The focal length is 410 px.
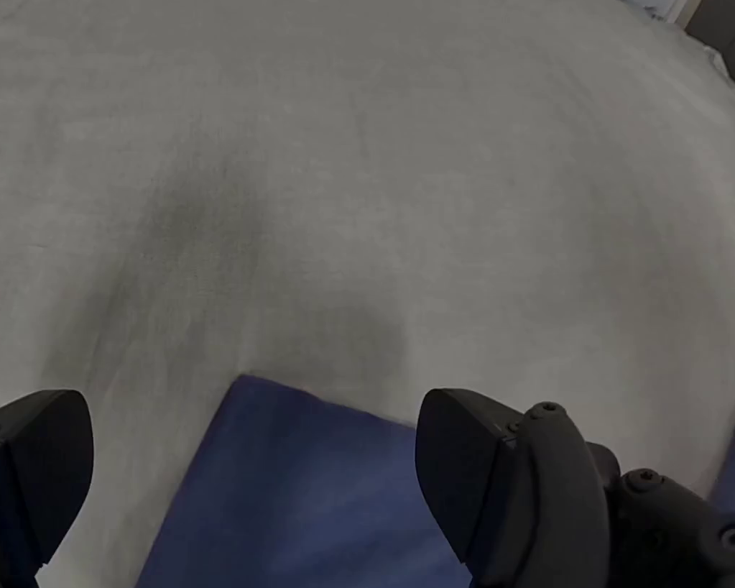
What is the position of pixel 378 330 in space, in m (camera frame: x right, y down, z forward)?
(0.005, 0.016, 0.179)

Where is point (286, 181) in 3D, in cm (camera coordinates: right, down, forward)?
(-4.0, -5.6, 19.4)

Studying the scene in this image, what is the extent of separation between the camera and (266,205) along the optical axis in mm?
185

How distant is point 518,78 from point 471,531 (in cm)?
34.1

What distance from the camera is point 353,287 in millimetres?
182

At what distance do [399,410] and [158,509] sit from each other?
0.100 m

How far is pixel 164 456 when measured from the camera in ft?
0.433

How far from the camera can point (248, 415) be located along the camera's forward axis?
0.146 m

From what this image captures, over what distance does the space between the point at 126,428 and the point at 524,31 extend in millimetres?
488

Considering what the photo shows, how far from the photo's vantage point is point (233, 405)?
0.145 meters

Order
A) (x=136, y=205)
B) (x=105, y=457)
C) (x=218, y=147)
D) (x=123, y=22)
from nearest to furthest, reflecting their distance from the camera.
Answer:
(x=105, y=457) → (x=136, y=205) → (x=218, y=147) → (x=123, y=22)

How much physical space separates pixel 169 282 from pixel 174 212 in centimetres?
3.6

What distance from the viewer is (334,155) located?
210mm

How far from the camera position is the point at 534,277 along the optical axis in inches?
8.65

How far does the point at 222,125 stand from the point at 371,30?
16.9 centimetres

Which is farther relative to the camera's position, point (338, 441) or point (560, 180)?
point (560, 180)

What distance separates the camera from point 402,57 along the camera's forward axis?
27.2 cm

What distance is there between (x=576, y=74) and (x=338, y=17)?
258 mm

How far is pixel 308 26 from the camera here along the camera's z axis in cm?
26.0

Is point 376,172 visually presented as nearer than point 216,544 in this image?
No

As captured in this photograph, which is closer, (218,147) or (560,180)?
(218,147)

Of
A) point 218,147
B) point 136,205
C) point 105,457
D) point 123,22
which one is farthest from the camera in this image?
point 123,22

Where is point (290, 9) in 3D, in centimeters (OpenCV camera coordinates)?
(-5.1, -22.6, 26.7)
